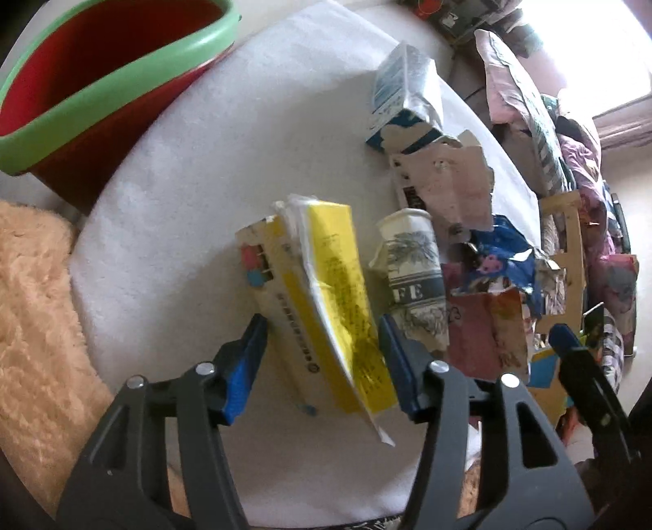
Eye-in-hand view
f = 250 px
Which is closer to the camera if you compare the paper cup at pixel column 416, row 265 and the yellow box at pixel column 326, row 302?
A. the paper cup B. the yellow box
B
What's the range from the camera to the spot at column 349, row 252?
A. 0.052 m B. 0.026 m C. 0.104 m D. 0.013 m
C
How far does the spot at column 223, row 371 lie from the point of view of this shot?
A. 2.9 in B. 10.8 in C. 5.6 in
A
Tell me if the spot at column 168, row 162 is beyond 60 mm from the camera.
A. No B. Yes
B
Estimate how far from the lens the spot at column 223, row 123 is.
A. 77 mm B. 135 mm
B
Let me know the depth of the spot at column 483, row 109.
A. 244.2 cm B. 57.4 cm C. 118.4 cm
B
